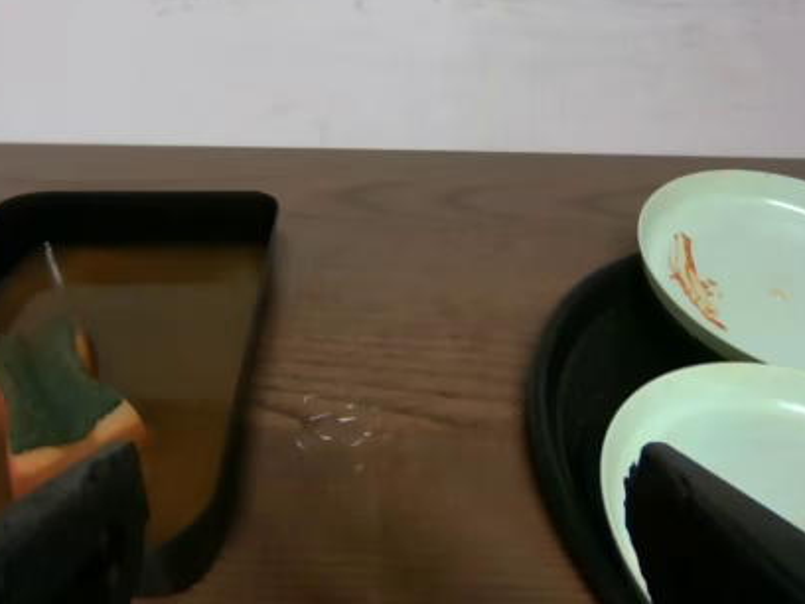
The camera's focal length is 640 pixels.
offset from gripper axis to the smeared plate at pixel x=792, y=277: 25 centimetres to the right and 12 centimetres down
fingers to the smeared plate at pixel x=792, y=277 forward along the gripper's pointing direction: 28 centimetres
